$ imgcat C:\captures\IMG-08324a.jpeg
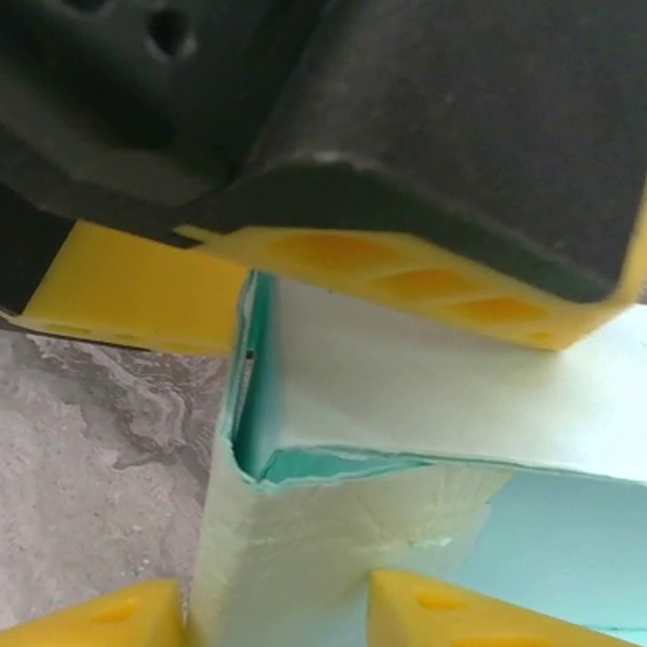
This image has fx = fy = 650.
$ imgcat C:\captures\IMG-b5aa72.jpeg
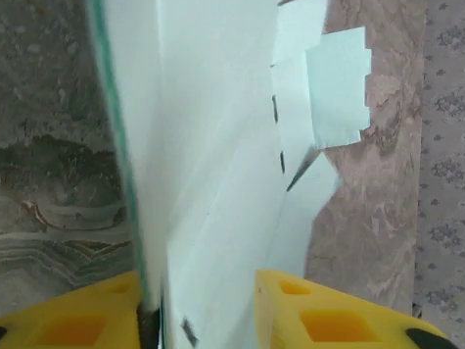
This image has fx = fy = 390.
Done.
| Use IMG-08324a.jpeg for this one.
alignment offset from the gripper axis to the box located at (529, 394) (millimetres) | right by 33, up by 32 |
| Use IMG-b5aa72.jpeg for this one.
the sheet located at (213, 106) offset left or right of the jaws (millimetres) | right by 5 |
